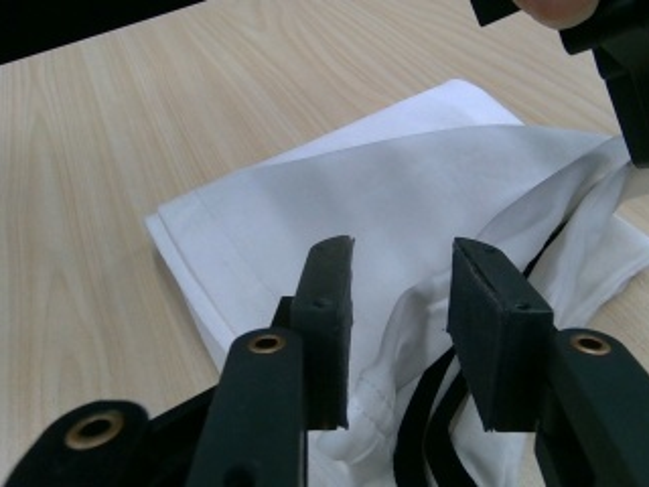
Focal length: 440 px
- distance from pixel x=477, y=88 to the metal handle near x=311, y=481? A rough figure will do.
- I'd need a view that shows the metal handle, and this one doesn't.
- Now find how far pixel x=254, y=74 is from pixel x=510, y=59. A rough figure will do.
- 173mm or so.
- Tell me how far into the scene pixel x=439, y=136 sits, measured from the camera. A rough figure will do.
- I'd say 220mm.
